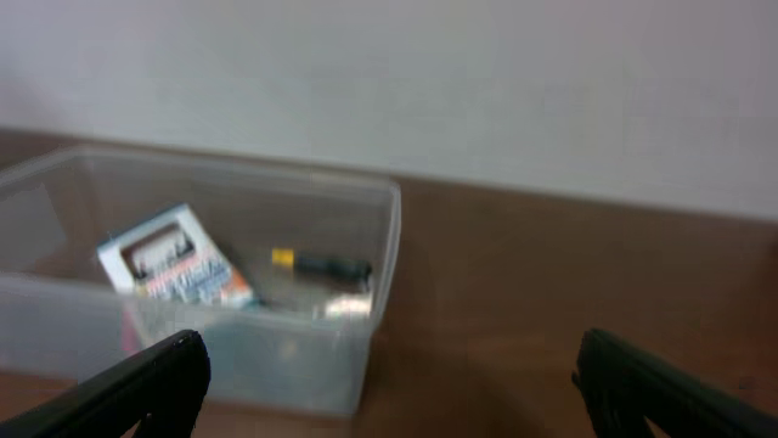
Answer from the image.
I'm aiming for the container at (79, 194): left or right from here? left
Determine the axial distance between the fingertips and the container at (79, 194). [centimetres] 26.0
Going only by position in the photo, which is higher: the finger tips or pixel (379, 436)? the finger tips
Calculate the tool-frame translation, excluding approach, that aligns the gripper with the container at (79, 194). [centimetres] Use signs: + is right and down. (-28.2, 5.8)
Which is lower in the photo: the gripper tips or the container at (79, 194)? the gripper tips
